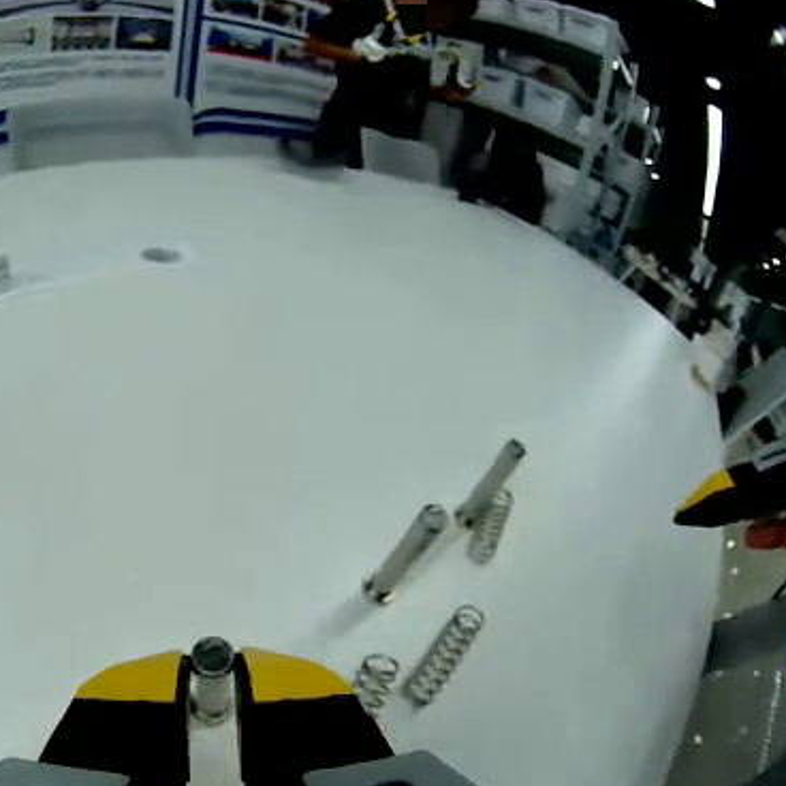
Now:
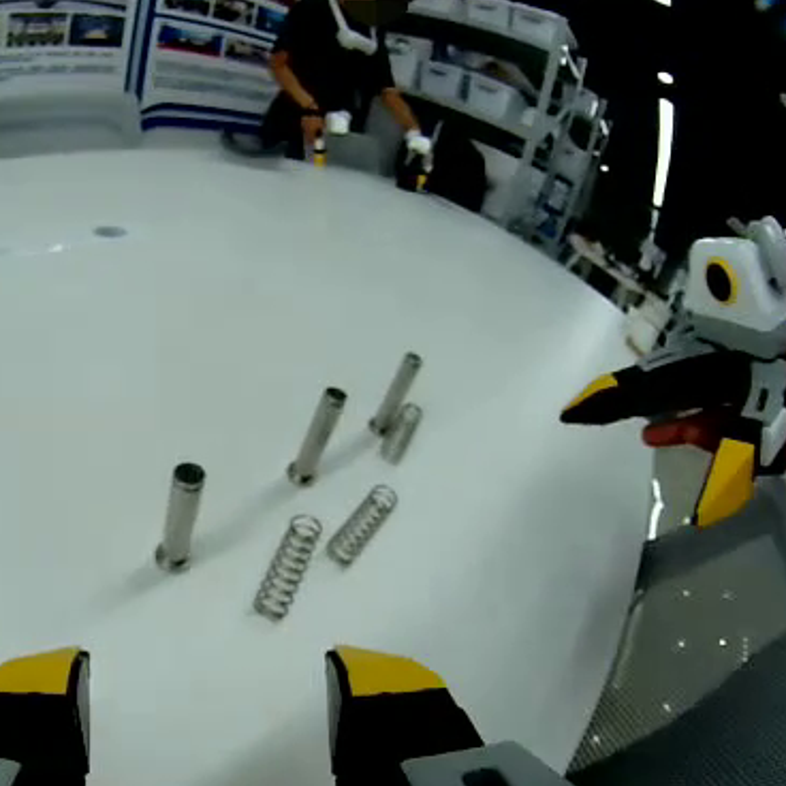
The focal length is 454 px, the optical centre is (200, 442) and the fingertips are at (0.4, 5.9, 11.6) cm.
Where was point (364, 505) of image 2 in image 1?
[447, 629]
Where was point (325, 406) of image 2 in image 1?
[420, 529]
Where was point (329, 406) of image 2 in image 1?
[425, 530]
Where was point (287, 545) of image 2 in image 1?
[357, 686]
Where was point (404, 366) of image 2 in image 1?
[504, 455]
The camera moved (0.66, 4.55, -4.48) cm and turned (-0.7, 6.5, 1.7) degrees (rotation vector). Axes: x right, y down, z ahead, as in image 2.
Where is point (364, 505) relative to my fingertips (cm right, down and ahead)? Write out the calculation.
In image 1: (447, 629)
Lens distortion: too large to triangulate
Depth ~ 22.7 cm
Right of the camera ~ 8.7 cm
Down from the camera ~ 3.3 cm
Offset = (right, down, depth) - fingertips = (8.7, 3.3, 22.7) - (0.4, 5.9, 11.6) = (8.3, -2.6, 11.1) cm
Is that point where the fingertips would close? no
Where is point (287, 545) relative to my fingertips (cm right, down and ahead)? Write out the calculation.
In image 1: (357, 686)
Lens distortion: too large to triangulate
Depth ~ 20.8 cm
Right of the camera ~ 4.1 cm
Down from the camera ~ 4.9 cm
Offset = (right, down, depth) - fingertips = (4.1, 4.9, 20.8) - (0.4, 5.9, 11.6) = (3.7, -1.0, 9.2) cm
Is that point where the fingertips would close? no
